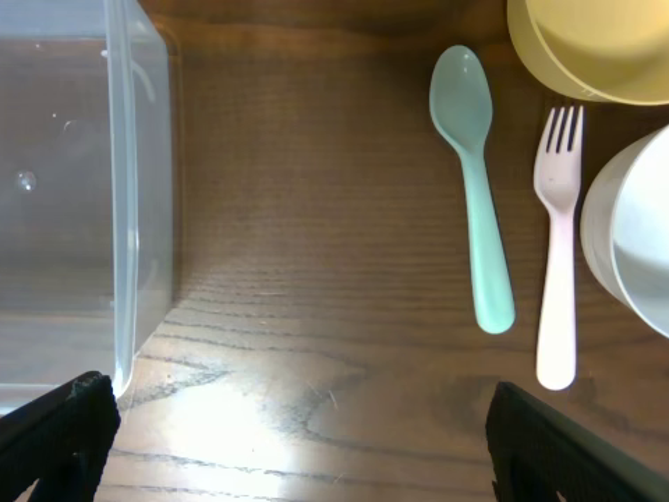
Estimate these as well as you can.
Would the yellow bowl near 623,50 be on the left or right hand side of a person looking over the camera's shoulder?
right
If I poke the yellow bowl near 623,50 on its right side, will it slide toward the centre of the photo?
yes
